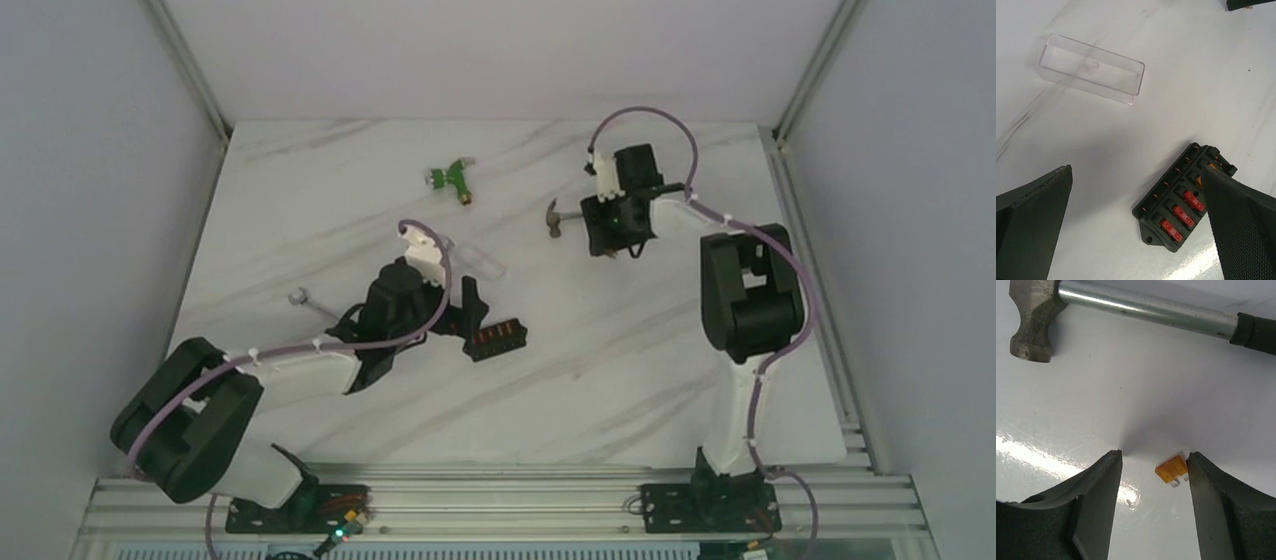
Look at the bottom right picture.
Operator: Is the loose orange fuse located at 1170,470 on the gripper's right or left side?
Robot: right
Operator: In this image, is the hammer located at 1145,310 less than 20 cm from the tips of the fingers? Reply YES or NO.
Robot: YES
